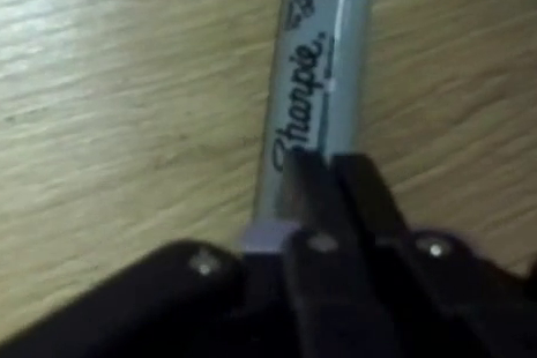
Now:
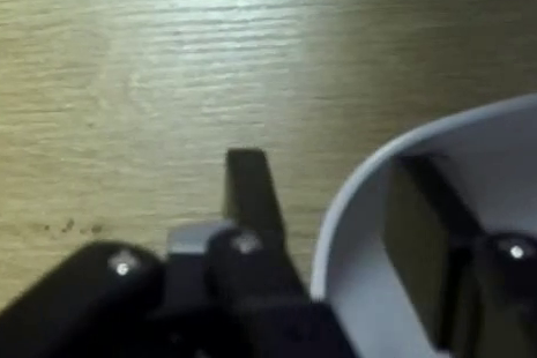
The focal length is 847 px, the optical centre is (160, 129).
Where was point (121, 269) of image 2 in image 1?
on the gripper
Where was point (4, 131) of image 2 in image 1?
out of view
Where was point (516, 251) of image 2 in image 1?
on the gripper
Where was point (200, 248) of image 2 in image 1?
on the gripper
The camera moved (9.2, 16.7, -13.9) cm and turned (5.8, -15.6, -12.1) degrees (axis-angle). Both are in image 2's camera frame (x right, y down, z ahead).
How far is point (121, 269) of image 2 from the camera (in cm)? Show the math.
In image 1: it moves with the camera, so can't triangulate
Estimated depth ≈ 11.8 cm
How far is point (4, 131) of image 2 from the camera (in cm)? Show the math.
In image 1: out of view, so can't triangulate
Estimated depth ≈ 30.7 cm
